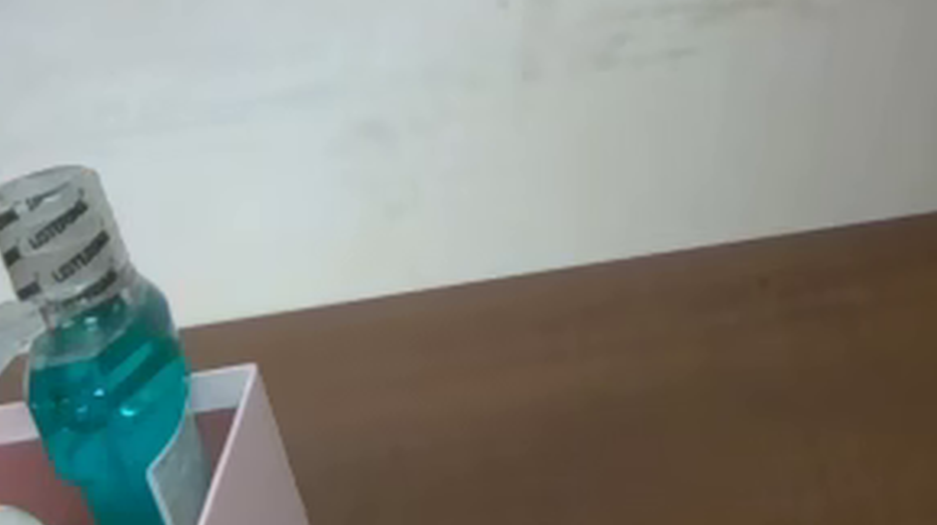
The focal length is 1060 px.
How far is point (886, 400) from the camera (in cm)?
44.6
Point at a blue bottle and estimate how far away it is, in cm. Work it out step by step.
Location: (108, 377)
Edge pixels: (33, 415), (187, 364)
Size in the image = √((187 - 33)² + (415 - 364)²) = 162 px
Actual size ≈ 4.6 cm
Distance = focal length × actual size / size in the image = 1060 × 4.6 / 162 = 30.1 cm
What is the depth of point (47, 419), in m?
0.290
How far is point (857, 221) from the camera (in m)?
0.614
